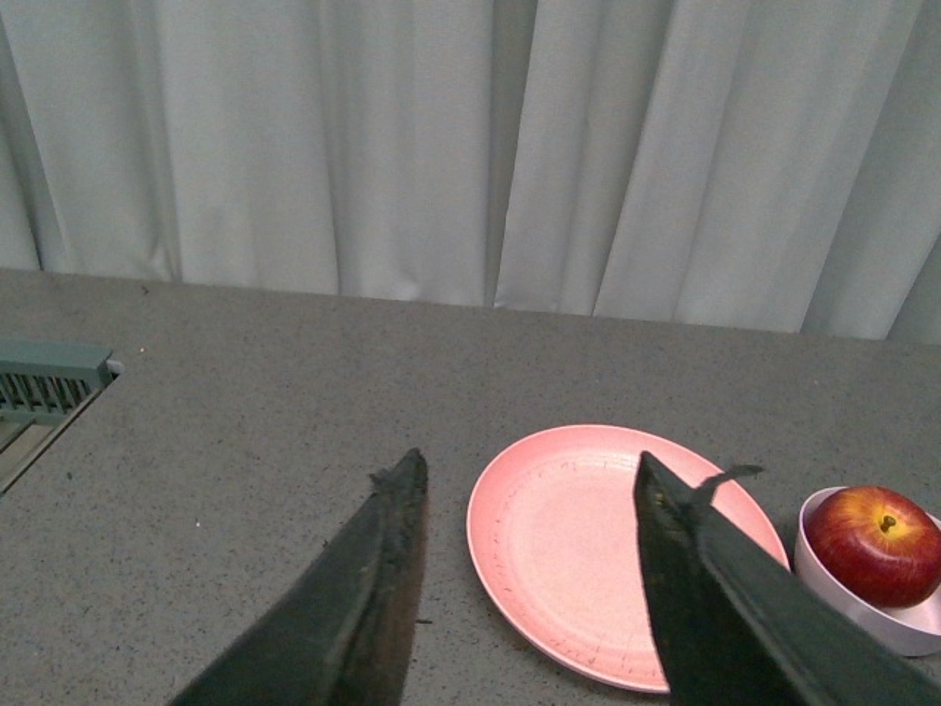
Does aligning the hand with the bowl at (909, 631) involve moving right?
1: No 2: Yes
2: Yes
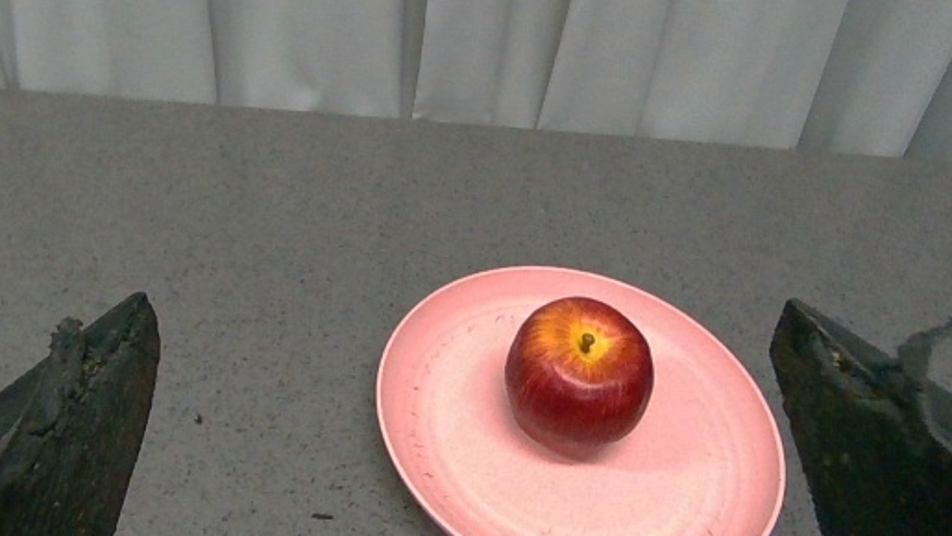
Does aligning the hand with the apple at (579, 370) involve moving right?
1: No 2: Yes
2: Yes
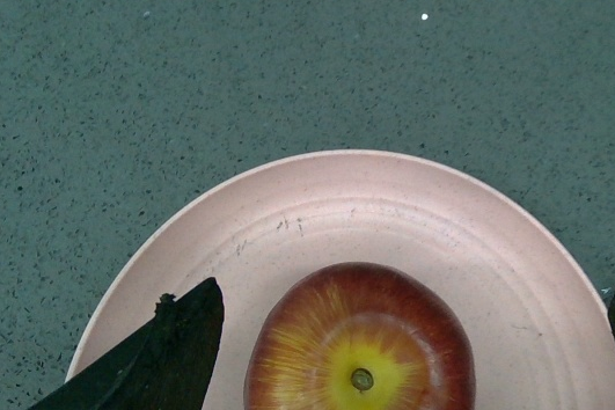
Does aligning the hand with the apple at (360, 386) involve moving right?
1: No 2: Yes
1: No
